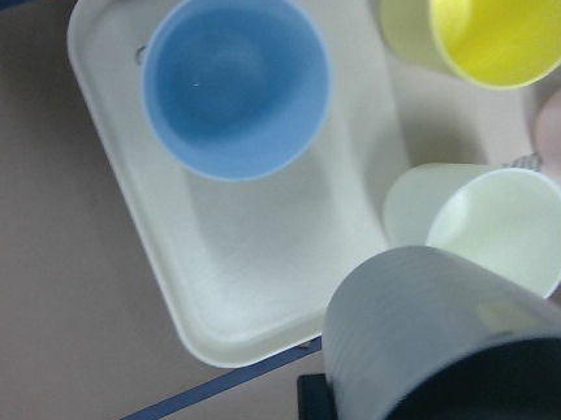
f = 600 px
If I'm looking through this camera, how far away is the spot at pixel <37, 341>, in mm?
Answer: I'd say 329 millimeters.
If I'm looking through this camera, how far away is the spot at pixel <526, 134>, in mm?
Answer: I'd say 358 millimeters.
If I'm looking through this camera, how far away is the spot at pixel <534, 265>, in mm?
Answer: I'd say 295 millimeters.
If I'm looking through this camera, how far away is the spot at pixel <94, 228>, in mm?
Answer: I'd say 320 millimeters.
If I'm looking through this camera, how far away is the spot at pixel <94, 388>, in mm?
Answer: I'd say 342 millimeters.
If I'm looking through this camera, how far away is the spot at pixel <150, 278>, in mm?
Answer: I'd say 333 millimeters.
